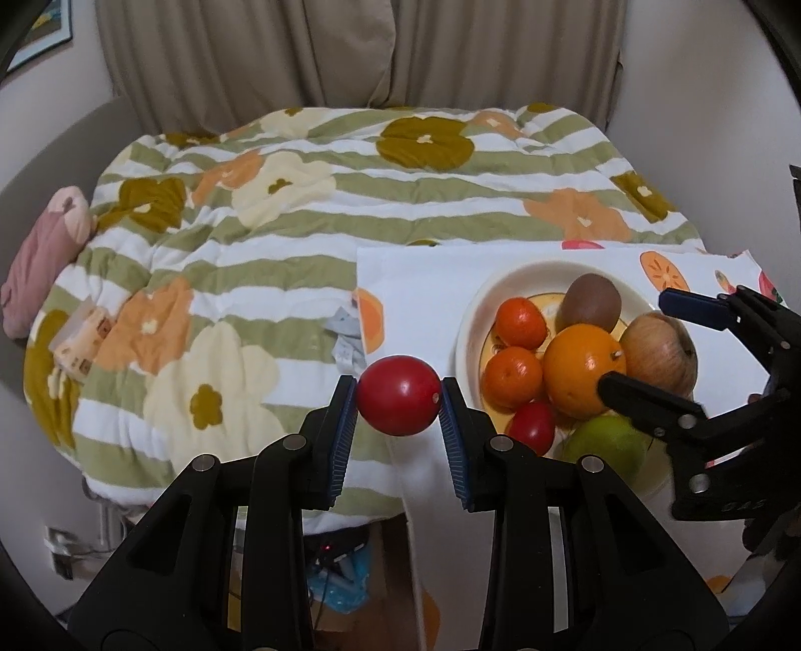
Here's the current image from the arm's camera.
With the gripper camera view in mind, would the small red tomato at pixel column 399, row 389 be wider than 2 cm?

yes

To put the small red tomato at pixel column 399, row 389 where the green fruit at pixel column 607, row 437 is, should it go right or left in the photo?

right

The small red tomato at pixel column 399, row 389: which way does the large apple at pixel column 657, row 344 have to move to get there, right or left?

left

